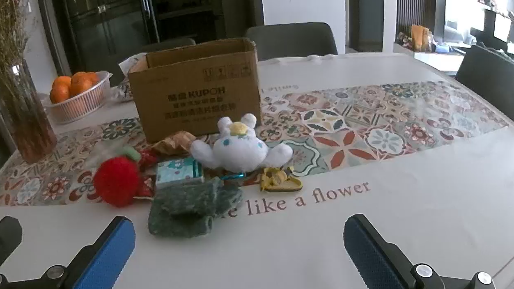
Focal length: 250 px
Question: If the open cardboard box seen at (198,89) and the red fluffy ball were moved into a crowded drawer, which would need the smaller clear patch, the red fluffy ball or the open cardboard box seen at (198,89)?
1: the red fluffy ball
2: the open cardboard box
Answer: 1

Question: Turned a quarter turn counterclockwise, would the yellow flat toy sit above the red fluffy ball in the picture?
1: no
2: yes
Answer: 2

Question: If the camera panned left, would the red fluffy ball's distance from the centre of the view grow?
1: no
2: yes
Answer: 1

